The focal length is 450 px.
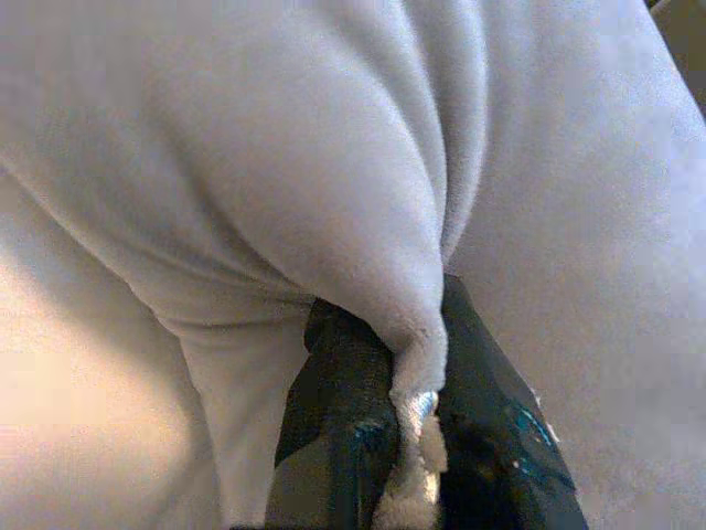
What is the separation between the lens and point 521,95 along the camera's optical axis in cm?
9.5

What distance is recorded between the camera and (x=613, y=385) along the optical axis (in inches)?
3.63

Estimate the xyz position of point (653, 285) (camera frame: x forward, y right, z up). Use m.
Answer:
(0.096, 0.063, -0.004)

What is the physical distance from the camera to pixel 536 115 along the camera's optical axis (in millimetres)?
97

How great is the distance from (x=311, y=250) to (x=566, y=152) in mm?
65

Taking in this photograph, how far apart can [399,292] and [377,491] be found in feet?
0.09

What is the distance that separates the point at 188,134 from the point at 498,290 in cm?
6.7

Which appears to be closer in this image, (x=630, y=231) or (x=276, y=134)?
(x=276, y=134)

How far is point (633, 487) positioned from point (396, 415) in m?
0.06

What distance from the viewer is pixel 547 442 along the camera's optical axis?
0.06 meters

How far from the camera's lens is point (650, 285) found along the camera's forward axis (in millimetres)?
96

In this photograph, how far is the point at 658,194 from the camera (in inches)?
3.94

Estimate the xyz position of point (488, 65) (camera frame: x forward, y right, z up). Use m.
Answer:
(0.092, 0.027, 0.041)

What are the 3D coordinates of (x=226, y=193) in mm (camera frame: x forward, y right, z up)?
(67, -19, 11)

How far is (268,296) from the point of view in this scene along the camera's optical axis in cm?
8.8

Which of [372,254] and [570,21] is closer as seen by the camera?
[372,254]

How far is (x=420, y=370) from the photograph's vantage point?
2.45 inches

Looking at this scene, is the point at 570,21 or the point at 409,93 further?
the point at 570,21

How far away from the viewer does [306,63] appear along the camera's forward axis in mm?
66

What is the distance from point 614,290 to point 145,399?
0.413 ft

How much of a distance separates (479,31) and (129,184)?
71 mm
